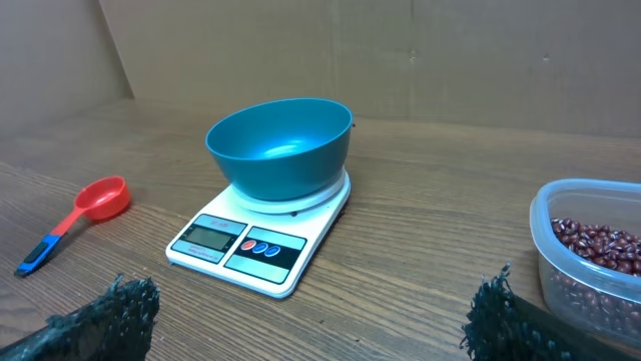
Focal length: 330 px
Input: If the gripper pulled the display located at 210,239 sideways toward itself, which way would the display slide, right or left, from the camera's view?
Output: right
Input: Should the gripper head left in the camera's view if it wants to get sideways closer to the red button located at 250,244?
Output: yes
